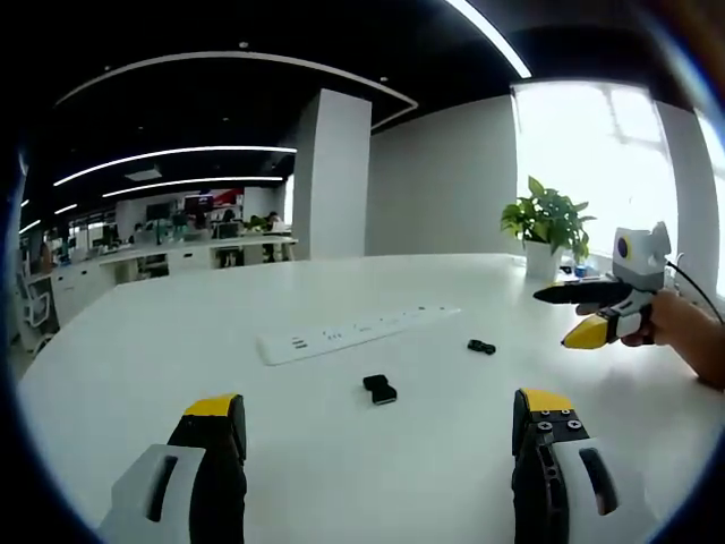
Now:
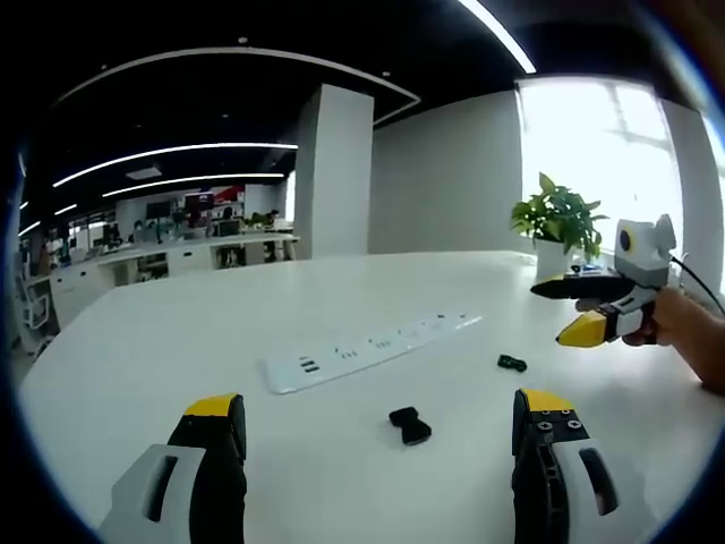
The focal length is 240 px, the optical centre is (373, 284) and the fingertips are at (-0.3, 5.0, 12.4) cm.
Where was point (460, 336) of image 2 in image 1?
[437, 324]
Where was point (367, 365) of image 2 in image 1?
[349, 344]
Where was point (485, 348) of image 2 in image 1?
[459, 335]
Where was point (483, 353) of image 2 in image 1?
[455, 338]
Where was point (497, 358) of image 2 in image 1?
[468, 342]
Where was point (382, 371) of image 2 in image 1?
[361, 350]
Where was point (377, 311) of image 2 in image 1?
[364, 303]
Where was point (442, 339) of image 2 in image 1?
[420, 326]
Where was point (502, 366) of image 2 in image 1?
[472, 349]
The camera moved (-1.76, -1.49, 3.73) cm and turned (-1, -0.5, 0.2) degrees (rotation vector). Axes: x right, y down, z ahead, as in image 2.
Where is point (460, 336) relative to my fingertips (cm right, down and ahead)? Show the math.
In image 1: (437, 324)
Lens distortion: too large to triangulate
Depth: about 27.9 cm
Right of the camera: about 10.8 cm
Down from the camera: about 6.4 cm
Offset = (right, down, depth) - fingertips = (10.8, 6.4, 27.9) - (-0.3, 5.0, 12.4) = (11.1, 1.4, 15.5) cm
Between the fingers? no
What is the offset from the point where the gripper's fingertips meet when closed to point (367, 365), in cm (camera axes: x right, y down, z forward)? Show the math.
In image 1: (349, 344)
Lens distortion: too large to triangulate
Depth: about 21.8 cm
Right of the camera: about -0.5 cm
Down from the camera: about 7.7 cm
Offset = (right, down, depth) - fingertips = (-0.5, 7.7, 21.8) - (-0.3, 5.0, 12.4) = (-0.2, 2.7, 9.4) cm
Between the fingers? no
